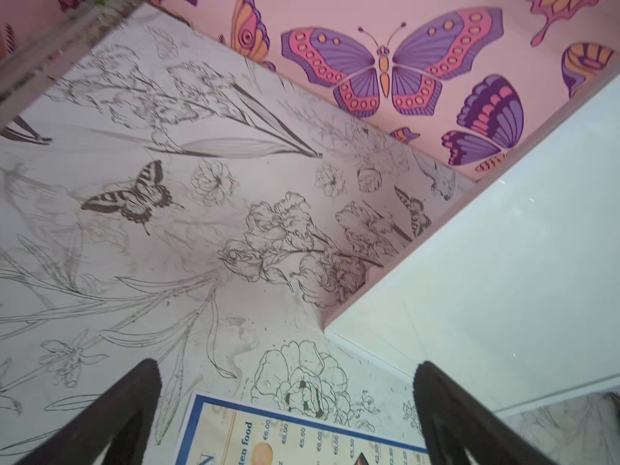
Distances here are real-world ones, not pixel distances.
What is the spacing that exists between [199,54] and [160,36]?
0.06m

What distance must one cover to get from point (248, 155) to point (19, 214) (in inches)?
9.61

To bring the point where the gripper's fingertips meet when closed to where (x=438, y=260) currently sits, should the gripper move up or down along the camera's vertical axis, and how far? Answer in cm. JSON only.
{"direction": "up", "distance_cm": 2.8}

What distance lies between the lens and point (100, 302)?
0.722 ft

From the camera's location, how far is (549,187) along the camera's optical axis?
6.50 inches

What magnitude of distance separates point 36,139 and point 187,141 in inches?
5.91

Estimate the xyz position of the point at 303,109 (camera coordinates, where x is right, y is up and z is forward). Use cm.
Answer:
(-1.4, 20.2, 45.5)

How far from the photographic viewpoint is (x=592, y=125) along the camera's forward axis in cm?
14.3

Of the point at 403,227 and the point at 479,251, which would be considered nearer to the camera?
the point at 479,251

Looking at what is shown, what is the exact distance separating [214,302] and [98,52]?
35.4 cm

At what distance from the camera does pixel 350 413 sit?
27.8 centimetres

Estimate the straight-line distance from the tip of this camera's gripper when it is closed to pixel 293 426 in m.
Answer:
0.20

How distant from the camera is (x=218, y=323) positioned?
25.6cm

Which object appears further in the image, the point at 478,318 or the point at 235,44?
the point at 235,44

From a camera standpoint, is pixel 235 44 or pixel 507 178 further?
pixel 235 44

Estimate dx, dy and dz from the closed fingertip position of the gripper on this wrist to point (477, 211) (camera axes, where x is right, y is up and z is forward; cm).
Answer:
(11.8, 6.2, 8.8)

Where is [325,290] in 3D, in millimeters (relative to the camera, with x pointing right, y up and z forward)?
(17, -67, 325)

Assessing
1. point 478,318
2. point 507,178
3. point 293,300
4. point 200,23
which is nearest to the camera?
point 507,178

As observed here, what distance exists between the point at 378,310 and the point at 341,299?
7.5 cm

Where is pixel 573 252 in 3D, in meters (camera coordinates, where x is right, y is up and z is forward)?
(0.172, -0.012, 0.187)

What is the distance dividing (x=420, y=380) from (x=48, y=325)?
274mm

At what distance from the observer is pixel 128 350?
0.22 metres

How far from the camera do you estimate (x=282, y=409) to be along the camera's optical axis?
0.825ft

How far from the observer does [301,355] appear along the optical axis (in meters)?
0.28

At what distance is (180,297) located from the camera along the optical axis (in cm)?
25.0

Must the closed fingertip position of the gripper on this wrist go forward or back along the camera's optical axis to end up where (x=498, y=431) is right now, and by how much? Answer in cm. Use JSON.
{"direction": "back", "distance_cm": 2.6}

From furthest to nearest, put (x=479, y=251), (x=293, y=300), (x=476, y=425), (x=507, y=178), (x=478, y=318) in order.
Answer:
(x=293, y=300)
(x=478, y=318)
(x=479, y=251)
(x=507, y=178)
(x=476, y=425)
